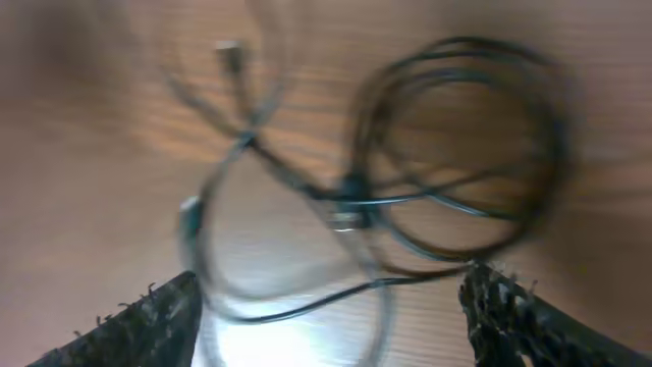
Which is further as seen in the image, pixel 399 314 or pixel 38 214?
pixel 38 214

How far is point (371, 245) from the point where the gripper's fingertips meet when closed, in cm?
16.1

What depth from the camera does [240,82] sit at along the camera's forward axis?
0.277 m

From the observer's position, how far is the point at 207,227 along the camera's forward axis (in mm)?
263

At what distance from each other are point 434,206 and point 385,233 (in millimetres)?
43

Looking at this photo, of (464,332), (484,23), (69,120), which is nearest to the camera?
(464,332)

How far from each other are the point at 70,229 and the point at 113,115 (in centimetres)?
10.2

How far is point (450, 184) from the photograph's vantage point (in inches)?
9.90

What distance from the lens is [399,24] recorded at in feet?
0.889

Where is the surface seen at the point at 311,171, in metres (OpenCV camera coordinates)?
(-0.009, -0.008, 0.262)

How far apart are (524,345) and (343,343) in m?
0.188

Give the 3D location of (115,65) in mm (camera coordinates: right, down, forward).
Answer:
(-183, -102, 289)

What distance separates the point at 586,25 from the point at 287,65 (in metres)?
0.239

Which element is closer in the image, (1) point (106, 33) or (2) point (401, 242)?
(2) point (401, 242)

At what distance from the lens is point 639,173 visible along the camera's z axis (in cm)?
24.1

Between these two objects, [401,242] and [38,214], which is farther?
[38,214]

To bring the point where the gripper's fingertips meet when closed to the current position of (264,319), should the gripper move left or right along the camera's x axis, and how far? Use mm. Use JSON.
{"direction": "left", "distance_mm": 44}

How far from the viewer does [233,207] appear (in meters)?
0.263

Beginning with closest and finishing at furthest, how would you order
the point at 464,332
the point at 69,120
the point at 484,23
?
the point at 464,332, the point at 484,23, the point at 69,120

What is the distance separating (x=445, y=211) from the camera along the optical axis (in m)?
0.249

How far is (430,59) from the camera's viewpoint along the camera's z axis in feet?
0.870

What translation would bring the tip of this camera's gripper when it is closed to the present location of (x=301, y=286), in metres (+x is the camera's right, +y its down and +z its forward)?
(-0.016, 0.045, 0.156)

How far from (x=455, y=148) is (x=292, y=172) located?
0.128 metres

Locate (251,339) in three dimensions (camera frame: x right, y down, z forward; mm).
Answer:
(-54, 119, 249)

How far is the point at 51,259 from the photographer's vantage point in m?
0.271

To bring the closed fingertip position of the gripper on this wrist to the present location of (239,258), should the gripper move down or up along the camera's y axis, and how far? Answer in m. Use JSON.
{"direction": "down", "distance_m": 0.025}

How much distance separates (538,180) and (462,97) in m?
0.085
